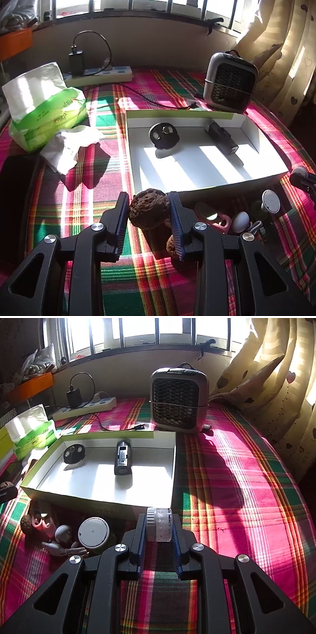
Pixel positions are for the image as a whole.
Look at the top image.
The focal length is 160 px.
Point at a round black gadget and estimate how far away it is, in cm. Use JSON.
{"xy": [164, 136], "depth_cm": 23.2}
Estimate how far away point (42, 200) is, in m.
0.162
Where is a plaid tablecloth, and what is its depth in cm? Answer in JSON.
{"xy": [106, 194], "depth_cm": 18.0}
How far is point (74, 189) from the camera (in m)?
0.180
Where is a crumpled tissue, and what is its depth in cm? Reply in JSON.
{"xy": [67, 149], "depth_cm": 20.1}
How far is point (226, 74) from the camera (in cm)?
27.7
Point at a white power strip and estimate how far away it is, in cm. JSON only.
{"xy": [101, 76], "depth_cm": 37.3}
